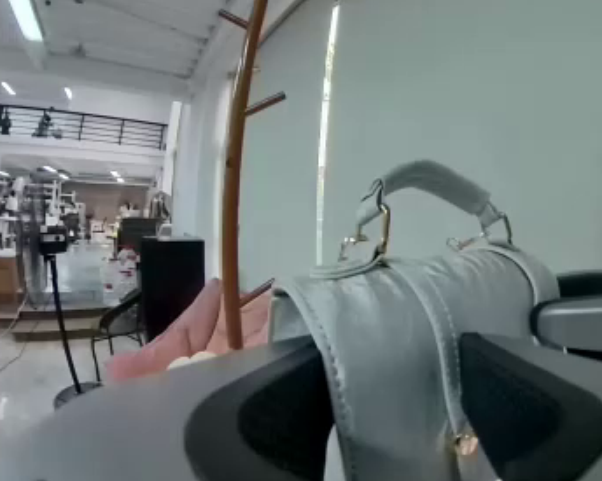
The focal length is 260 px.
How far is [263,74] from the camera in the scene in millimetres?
1693

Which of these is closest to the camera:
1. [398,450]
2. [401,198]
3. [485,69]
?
[398,450]

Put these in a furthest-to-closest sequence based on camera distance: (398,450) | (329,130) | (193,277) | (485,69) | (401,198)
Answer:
(193,277) > (329,130) > (401,198) > (485,69) > (398,450)

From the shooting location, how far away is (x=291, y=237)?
128.3 centimetres

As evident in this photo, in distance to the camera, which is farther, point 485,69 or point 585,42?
point 485,69

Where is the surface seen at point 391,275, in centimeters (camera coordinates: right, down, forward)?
(3.4, 1.4, 9.9)

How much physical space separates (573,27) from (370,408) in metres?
0.67

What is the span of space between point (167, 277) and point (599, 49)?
1.81 meters

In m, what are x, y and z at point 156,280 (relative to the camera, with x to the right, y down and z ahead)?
(-0.749, 0.211, 1.402)

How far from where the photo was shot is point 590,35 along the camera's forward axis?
0.20 m

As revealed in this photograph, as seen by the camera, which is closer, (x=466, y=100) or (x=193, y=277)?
(x=466, y=100)

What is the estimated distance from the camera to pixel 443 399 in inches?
3.44

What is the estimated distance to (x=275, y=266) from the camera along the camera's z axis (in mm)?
1443

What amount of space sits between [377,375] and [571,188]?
0.50m

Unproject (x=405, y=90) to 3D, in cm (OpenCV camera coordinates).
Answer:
(26.6, -42.1, 62.0)

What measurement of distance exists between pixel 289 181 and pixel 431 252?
0.83 m

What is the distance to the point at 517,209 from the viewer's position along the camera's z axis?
39.1 cm

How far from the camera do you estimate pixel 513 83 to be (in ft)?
1.17

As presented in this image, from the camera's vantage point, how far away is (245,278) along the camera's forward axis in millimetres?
1844

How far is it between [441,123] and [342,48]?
62.1 cm

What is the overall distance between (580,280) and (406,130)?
0.60 m

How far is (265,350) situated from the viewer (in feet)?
0.27
